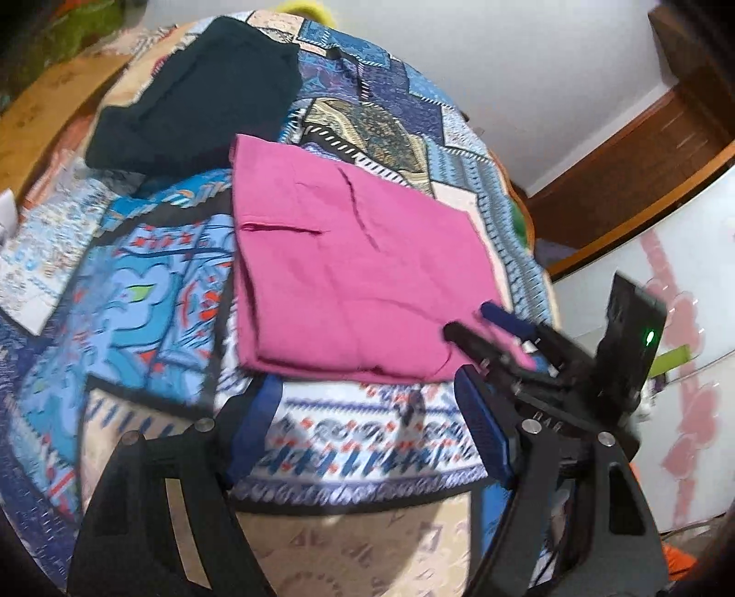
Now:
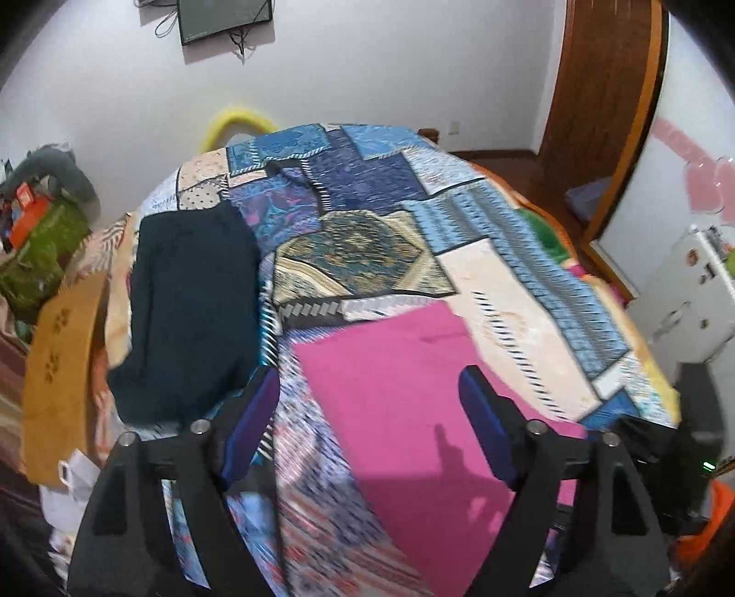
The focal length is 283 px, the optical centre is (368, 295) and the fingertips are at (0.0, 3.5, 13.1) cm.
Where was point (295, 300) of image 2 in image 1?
[324, 126]
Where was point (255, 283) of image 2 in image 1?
[287, 108]
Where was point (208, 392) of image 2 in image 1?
[205, 154]
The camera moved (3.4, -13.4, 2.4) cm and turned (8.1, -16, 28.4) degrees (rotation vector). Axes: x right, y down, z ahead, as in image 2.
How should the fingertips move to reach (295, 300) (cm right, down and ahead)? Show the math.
In image 1: (324, 126)
Lens distortion: too large to triangulate
Estimated depth ≈ 30.6 cm
Right of the camera ≈ -8.1 cm
Down from the camera ≈ 0.5 cm
Offset = (right, down, depth) - fingertips = (-8.1, 0.5, 30.6) - (0.0, 3.5, 13.1) = (-8.1, -3.0, 17.5) cm
Would closing now pinch that exact spot? no
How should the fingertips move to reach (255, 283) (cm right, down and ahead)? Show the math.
In image 1: (287, 108)
Lens distortion: too large to triangulate
Estimated depth ≈ 33.1 cm
Right of the camera ≈ -14.1 cm
Down from the camera ≈ -1.5 cm
Offset = (right, down, depth) - fingertips = (-14.1, -1.5, 33.1) - (0.0, 3.5, 13.1) = (-14.1, -5.0, 20.0) cm
Would closing now pinch that exact spot? no
